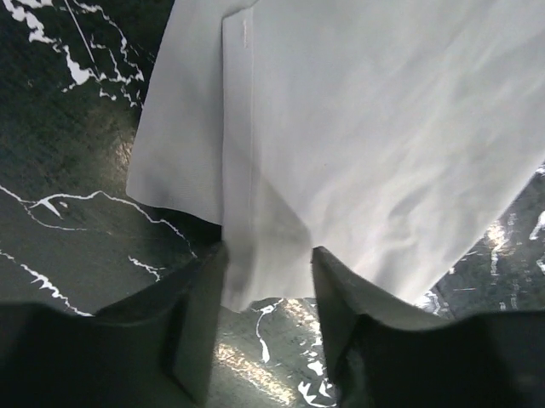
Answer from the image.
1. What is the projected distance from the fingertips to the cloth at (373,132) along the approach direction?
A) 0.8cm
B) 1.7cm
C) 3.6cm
C) 3.6cm
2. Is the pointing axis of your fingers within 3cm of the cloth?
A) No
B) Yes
A) No
